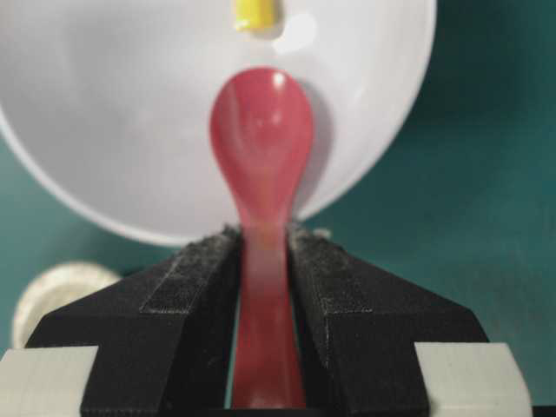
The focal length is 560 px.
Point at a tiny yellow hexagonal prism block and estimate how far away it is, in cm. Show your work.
Pixel: (254, 13)
Endpoints: (235, 15), (274, 15)
Size in pixels = 274 - 235 = 39 px
Physical size ≈ 1.7 cm
Depth = focal length * physical size / size in pixels = 560 * 1.7 / 39 = 24.4 cm
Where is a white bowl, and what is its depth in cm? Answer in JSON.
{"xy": [112, 130], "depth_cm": 23.5}
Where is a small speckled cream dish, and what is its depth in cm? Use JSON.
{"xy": [60, 291], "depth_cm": 25.2}
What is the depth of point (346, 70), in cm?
22.9
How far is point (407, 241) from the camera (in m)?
0.249
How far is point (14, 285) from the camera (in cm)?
27.9
